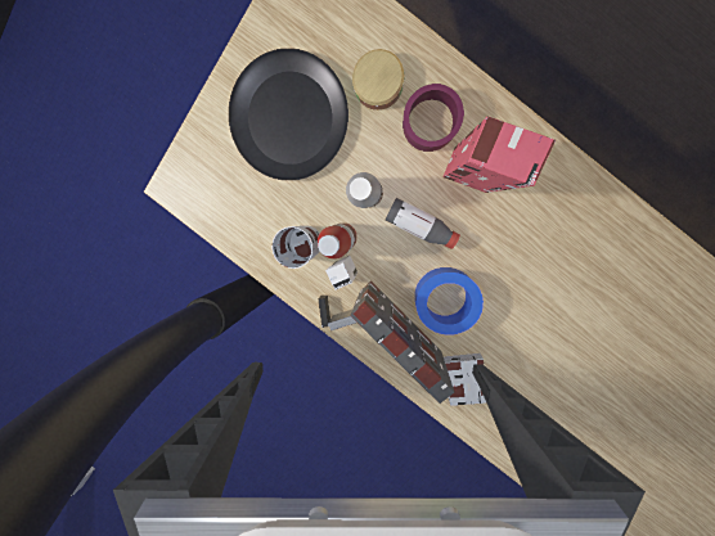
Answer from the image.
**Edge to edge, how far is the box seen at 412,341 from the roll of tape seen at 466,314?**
0.9in

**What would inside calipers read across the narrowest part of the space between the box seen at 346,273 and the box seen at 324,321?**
1.8in

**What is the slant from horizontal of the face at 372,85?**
0 degrees

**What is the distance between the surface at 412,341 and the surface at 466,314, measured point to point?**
4.8in

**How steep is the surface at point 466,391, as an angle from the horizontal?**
0 degrees

